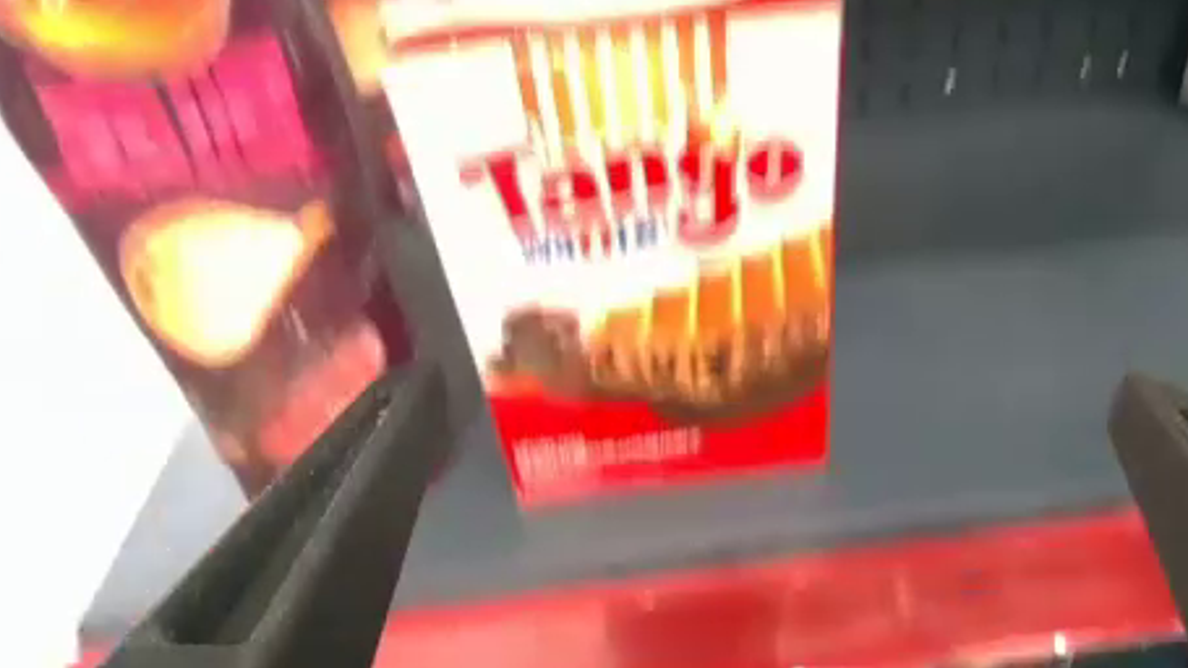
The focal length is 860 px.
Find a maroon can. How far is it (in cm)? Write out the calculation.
Location: (163, 199)
Edges: (84, 236), (333, 73)
Apparent span = sqrt((333 - 84)^2 + (236 - 73)^2) = 298 px
Actual span: about 6.8 cm
Distance from the camera = focal length * actual span / apparent span = 860 * 6.8 / 298 = 19.6 cm
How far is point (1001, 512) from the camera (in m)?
0.246
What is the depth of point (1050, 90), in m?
0.470
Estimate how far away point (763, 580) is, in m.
0.239
